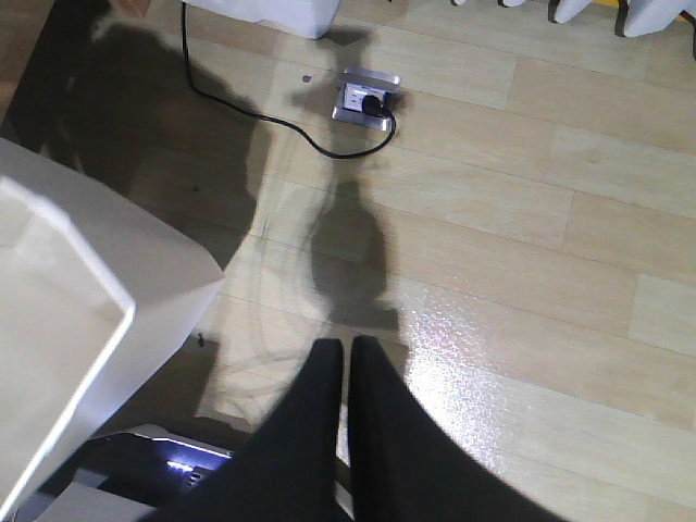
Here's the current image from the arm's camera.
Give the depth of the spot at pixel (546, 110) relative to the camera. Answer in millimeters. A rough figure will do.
~1115 millimeters
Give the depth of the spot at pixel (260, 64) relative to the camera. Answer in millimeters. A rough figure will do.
~1158 millimeters
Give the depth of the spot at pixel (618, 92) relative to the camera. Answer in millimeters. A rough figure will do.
~1117 millimeters
